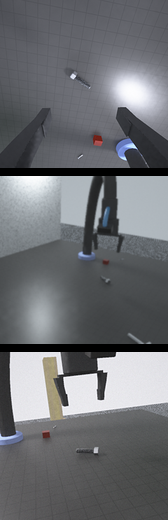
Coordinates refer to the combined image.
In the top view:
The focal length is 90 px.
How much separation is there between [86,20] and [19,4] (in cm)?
13.9

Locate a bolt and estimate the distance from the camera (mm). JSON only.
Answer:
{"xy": [79, 79], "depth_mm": 223}

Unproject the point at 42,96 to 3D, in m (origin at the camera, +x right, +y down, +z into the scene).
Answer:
(-0.121, 0.036, 0.247)

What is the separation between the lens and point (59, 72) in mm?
226

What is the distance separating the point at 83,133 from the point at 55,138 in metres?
0.100

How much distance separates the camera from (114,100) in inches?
10.54

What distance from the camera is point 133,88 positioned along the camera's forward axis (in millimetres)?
257

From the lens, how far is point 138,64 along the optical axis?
0.233 metres

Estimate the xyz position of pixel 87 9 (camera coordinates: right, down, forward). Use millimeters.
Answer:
(6, -150, 184)

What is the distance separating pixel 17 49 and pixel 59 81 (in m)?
0.122

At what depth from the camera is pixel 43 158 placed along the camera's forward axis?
34.6 centimetres

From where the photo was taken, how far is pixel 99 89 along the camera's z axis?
0.823 ft

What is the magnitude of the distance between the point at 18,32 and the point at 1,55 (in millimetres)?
72

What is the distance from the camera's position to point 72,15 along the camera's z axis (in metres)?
0.185

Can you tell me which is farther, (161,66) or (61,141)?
(61,141)

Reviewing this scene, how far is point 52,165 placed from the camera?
0.365 meters

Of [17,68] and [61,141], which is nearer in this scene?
[17,68]

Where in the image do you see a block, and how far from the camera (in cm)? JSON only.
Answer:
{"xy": [97, 140], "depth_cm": 29.6}
